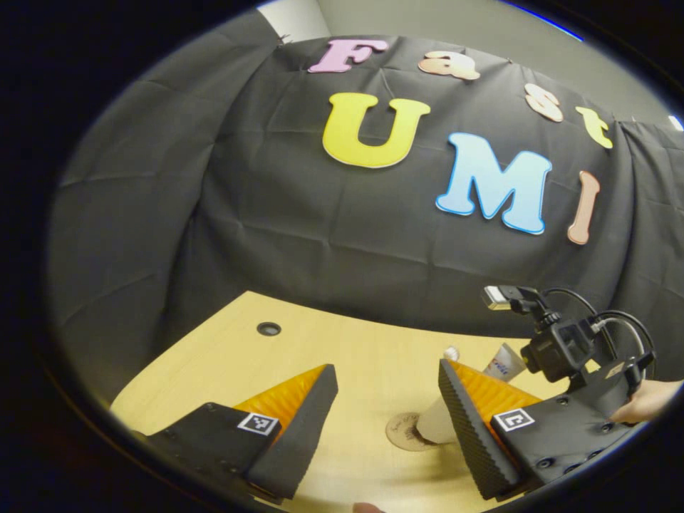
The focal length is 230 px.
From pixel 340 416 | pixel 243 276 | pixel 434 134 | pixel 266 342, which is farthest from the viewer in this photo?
pixel 243 276

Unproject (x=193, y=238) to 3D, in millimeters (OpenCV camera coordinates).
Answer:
(-678, -95, 867)

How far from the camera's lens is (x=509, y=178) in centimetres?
59.0

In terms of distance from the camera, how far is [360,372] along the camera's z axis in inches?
17.09

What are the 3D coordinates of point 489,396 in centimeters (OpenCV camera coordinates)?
(6.9, 8.0, 7.5)

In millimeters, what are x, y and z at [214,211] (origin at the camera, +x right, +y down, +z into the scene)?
(-535, -209, 818)

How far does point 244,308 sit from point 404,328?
0.490 m

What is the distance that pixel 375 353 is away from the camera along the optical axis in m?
0.512

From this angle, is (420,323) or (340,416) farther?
(420,323)

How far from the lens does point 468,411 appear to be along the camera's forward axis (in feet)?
0.217

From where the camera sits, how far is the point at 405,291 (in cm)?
73.9

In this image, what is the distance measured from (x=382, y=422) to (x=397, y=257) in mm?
557

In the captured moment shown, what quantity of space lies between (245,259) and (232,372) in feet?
1.823

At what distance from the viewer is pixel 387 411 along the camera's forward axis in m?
0.318

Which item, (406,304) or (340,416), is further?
(406,304)

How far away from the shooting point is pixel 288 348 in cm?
48.1

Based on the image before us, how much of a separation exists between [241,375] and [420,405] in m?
0.353

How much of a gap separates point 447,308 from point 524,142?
0.790 meters

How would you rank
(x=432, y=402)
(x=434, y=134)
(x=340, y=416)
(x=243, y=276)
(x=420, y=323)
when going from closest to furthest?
(x=340, y=416) < (x=432, y=402) < (x=434, y=134) < (x=420, y=323) < (x=243, y=276)

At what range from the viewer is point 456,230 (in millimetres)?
668

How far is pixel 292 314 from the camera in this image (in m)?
0.638

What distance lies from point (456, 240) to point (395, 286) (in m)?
0.270

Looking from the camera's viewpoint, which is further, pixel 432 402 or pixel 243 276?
pixel 243 276
